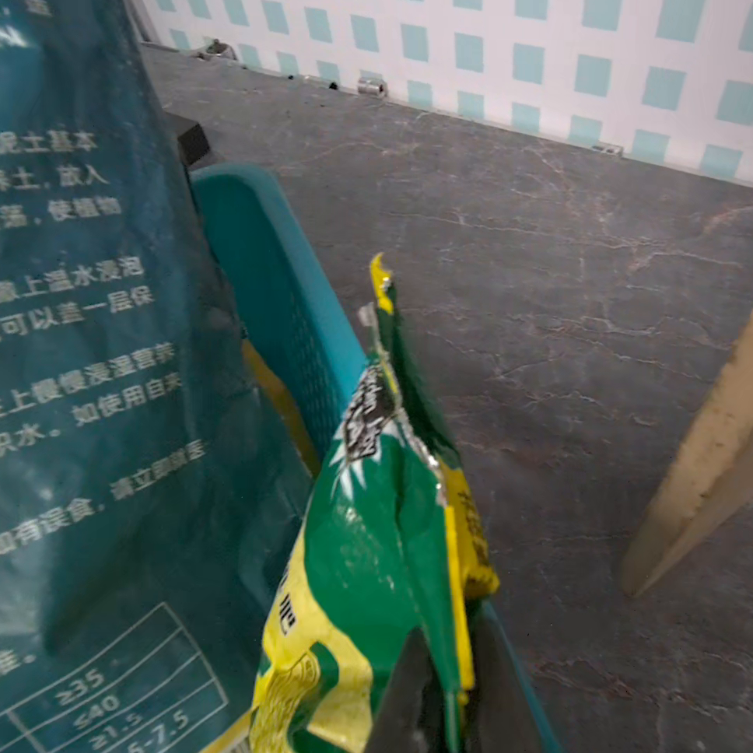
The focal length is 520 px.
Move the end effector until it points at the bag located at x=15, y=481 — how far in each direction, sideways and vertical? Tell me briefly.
Go 101mm left and 12mm up.

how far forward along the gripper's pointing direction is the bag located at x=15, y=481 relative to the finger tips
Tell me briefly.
The bag located at x=15, y=481: 33mm.

